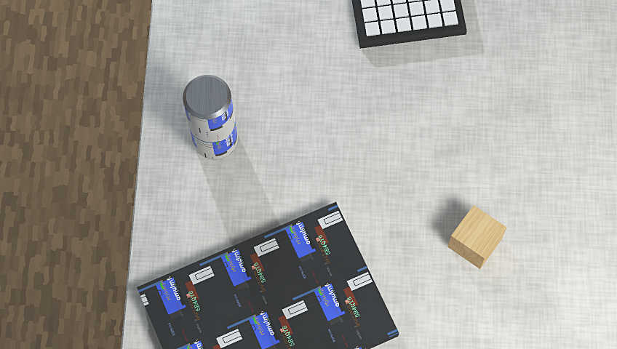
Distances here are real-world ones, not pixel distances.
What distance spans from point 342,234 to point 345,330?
112 mm

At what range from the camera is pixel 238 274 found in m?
1.56

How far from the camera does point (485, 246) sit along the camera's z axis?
1.54 meters

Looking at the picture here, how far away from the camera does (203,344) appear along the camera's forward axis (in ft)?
5.02

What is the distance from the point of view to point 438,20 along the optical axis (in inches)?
65.37

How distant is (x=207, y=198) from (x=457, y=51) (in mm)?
350

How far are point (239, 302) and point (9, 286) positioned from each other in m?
1.04

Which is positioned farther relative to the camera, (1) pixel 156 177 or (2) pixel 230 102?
(1) pixel 156 177

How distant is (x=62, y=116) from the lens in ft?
8.48

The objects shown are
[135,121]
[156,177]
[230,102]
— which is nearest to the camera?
[230,102]

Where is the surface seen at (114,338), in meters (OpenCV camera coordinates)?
(-0.343, 0.290, 2.442)

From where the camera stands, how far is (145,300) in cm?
154.7

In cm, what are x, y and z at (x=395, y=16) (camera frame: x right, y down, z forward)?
(10.5, -19.1, 166.3)

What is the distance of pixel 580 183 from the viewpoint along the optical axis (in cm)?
160.8

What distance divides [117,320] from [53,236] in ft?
0.65

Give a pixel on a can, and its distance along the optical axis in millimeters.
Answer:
(210,116), 1497 millimeters

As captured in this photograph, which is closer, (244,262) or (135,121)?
(244,262)

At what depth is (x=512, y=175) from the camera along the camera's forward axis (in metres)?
1.61
